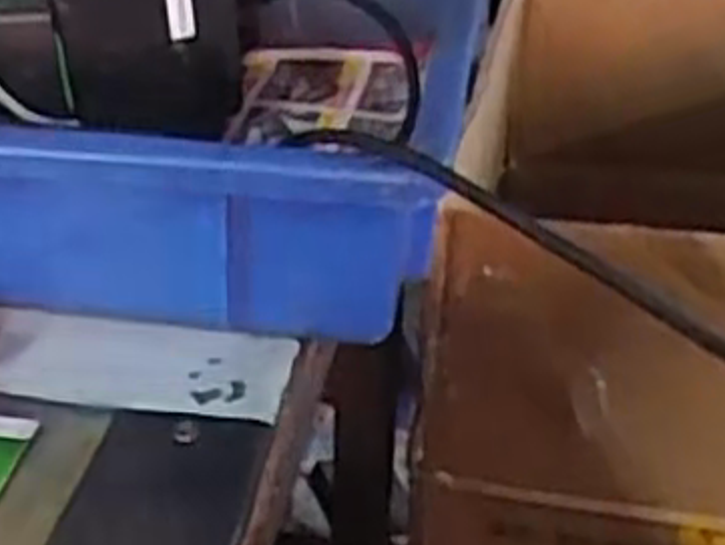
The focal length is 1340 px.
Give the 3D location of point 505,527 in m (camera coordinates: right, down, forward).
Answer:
(0.075, 0.136, 0.734)

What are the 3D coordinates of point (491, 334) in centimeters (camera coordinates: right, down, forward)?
(6.3, 3.1, 68.7)

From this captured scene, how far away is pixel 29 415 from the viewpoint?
42.1 cm

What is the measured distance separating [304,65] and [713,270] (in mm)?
226

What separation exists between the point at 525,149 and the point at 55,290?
2.039ft

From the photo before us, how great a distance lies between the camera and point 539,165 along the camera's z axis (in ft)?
3.467

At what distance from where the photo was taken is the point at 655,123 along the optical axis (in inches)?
41.08

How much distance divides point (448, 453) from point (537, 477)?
1.83 inches

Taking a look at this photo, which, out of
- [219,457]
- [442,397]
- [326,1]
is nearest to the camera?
[219,457]

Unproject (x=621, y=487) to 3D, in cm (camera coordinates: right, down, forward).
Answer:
(13.0, 11.0, 70.7)

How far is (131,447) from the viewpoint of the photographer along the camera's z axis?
390mm

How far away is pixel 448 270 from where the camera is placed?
2.162 feet

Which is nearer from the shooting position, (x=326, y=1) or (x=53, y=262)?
(x=53, y=262)

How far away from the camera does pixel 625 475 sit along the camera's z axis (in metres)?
0.706

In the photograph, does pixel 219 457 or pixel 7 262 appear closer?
pixel 219 457

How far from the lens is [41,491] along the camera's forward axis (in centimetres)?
38.8

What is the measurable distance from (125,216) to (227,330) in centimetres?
5.6

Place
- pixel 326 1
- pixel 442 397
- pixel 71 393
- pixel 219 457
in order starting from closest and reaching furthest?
pixel 219 457 < pixel 71 393 < pixel 326 1 < pixel 442 397

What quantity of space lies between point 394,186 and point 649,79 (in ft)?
2.161

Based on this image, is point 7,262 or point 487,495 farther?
point 487,495

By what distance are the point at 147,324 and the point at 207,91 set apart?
0.168 m

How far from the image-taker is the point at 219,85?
2.004 ft

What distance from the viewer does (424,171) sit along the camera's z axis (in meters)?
0.414
